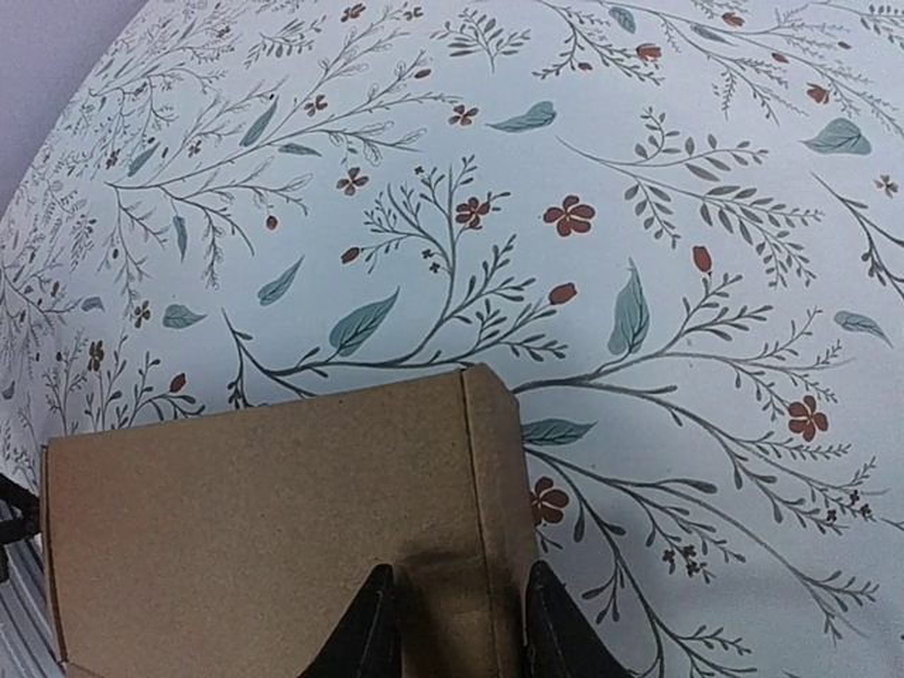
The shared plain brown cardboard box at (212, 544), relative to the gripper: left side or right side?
left
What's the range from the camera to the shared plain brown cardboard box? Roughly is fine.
11 centimetres
